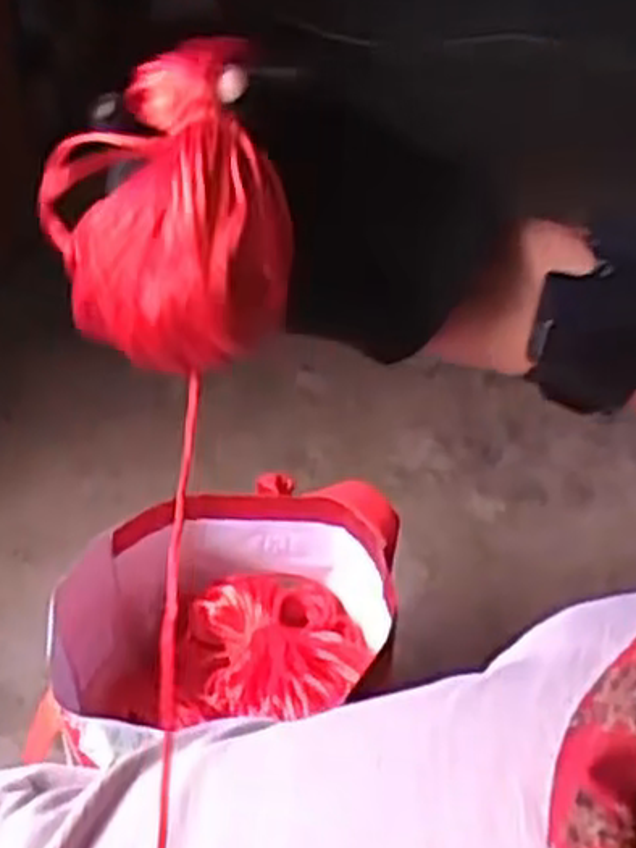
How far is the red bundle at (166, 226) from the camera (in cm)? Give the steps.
Edges: (185, 43), (185, 375)
Physical size ≈ 11.5 cm
Size in pixels = 375 − 43 = 332 px
Focal length ≈ 1070 px
Distance from the camera = focal length × physical size / size in pixels = 1070 × 11.5 / 332 = 37.1 cm
